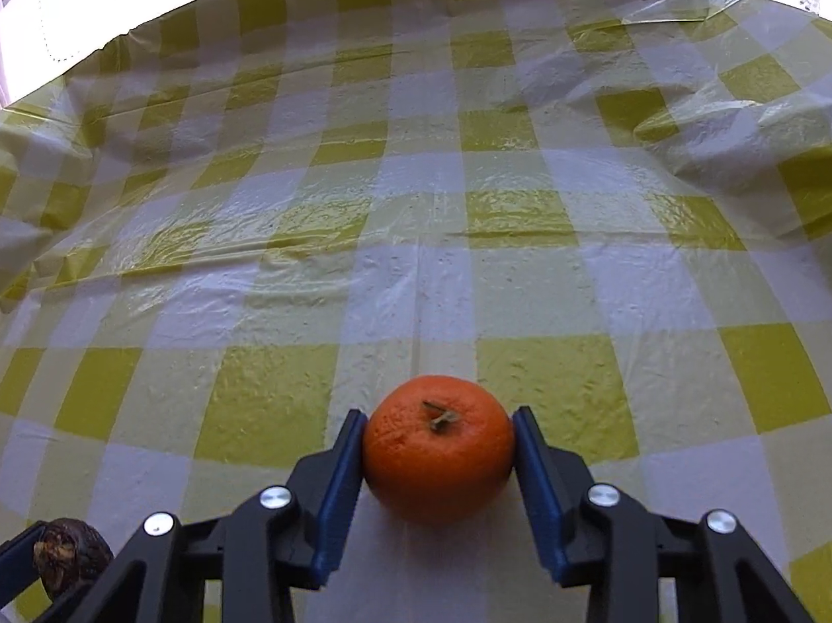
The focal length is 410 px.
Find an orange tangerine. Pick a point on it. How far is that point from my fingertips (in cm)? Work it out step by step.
Where the fingertips would meet: at (444, 432), depth ≈ 12.9 cm
Orange tangerine: at (439, 447), depth ≈ 9.8 cm
Forward = object depth - fingertip depth = 9.8 - 12.9 = -3.1 cm
Right of the fingertips ≈ -0.2 cm
Down from the fingertips ≈ -0.5 cm
Distance = √(forward² + right² + down²) = √((-3.1)² + (-0.2)² + (-0.5)²) = 3.1 cm
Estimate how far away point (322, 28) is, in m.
0.333
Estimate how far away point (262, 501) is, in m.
0.075
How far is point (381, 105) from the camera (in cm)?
31.3
